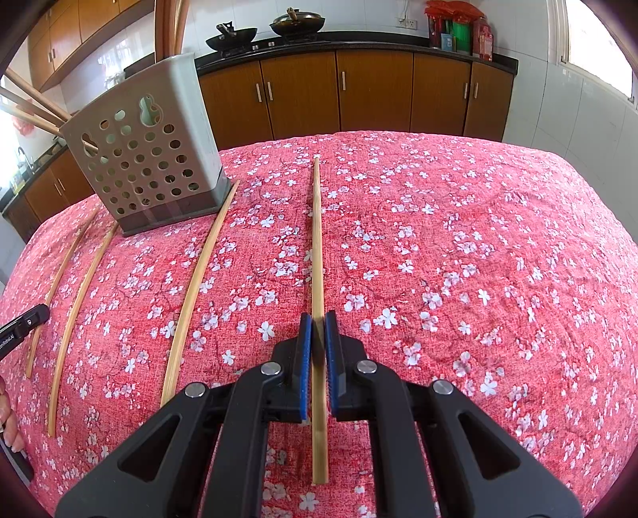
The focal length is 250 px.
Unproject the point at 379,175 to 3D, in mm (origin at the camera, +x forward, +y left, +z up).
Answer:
(226, -59, 82)

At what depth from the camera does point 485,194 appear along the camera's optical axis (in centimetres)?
20.1

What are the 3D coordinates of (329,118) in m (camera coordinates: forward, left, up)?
(1.192, -0.059, 0.772)

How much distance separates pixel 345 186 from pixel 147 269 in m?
0.19

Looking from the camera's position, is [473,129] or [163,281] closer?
[163,281]

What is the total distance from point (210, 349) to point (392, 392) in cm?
10.5

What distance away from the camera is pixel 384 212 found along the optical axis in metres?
0.19

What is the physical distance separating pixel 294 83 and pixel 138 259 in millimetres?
1238

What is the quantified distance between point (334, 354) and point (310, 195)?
6.13 inches

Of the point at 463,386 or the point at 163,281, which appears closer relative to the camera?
the point at 463,386

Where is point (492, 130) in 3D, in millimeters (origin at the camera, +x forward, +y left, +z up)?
(1192, -1182, 872)

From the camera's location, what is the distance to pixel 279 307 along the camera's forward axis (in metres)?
0.14

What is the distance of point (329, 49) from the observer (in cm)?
88.8

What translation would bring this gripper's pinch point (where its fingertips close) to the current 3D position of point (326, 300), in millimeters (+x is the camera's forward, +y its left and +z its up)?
(11, -3, 13)

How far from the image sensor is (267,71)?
3.143 feet

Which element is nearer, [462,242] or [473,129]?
[462,242]

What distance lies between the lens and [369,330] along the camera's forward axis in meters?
0.13

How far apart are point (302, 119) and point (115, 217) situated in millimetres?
1242

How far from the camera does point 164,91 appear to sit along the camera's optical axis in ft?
0.38

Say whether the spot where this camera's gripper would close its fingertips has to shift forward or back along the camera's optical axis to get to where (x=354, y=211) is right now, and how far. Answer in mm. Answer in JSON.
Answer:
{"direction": "forward", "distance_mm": 62}

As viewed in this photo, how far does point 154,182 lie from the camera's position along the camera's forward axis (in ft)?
0.57

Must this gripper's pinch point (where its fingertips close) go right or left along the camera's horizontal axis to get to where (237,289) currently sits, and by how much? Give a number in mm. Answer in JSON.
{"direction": "left", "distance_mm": 52}

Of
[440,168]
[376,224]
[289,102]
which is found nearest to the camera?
[376,224]

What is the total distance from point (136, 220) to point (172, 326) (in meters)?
0.14

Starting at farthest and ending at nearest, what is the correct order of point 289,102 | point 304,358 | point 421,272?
point 289,102 → point 421,272 → point 304,358

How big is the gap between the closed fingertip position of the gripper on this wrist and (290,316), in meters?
0.02

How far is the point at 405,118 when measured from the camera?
1.20m
